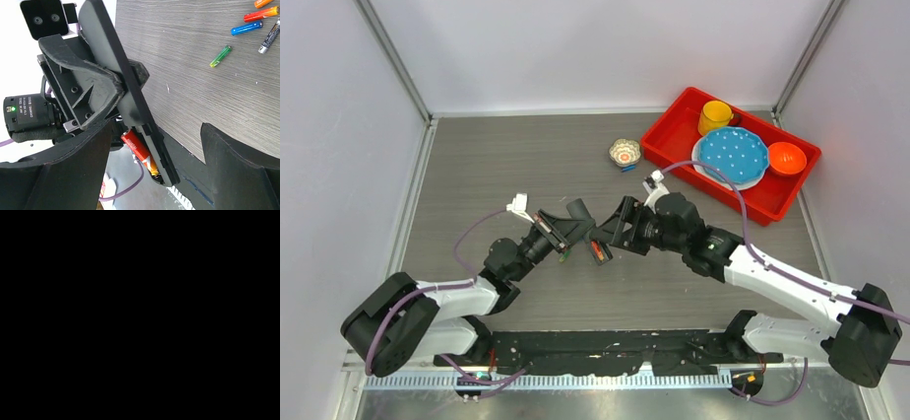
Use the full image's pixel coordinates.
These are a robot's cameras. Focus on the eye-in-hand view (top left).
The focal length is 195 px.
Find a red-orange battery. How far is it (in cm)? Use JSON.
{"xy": [139, 152], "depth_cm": 15.6}
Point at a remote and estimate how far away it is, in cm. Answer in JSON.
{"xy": [111, 48], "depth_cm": 13.1}
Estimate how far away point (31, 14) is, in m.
0.201
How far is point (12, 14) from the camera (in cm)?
51.2
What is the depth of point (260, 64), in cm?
26.0
